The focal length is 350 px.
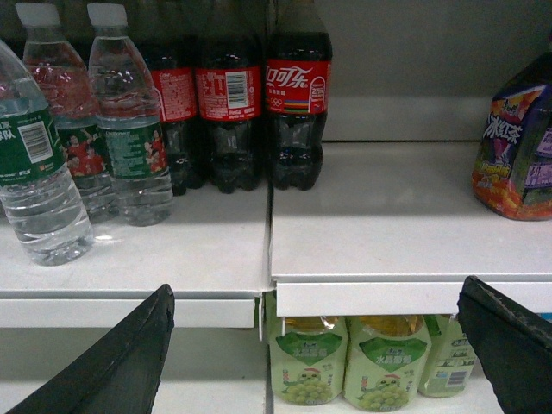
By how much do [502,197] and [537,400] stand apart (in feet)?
1.225

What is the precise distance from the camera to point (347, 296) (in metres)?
0.313

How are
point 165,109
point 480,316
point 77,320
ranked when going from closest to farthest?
point 480,316
point 77,320
point 165,109

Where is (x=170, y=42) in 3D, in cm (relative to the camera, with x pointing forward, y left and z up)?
(38.2, 12.4, 19.6)

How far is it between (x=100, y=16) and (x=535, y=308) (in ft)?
1.558

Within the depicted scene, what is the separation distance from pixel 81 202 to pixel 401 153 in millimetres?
468

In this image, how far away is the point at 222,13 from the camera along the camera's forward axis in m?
0.407

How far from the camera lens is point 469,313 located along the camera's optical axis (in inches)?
3.72

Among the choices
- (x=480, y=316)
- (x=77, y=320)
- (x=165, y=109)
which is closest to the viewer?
(x=480, y=316)

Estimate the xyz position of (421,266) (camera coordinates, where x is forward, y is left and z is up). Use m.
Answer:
(0.324, -0.131, -0.045)

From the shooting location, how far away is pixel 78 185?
0.372 metres

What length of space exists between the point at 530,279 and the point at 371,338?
6.64 inches

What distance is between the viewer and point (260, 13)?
0.469m

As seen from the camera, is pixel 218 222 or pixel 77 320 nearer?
pixel 77 320

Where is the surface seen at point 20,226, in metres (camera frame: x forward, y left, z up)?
(0.304, 0.232, -0.007)

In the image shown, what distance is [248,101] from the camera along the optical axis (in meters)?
0.403

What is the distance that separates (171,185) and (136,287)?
0.457ft

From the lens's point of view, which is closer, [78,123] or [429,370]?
[78,123]

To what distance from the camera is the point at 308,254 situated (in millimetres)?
340

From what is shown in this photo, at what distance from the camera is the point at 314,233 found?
1.223ft

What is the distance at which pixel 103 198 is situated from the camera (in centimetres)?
39.1

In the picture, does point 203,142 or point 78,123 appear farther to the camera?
point 203,142

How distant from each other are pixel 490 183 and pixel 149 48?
414 mm
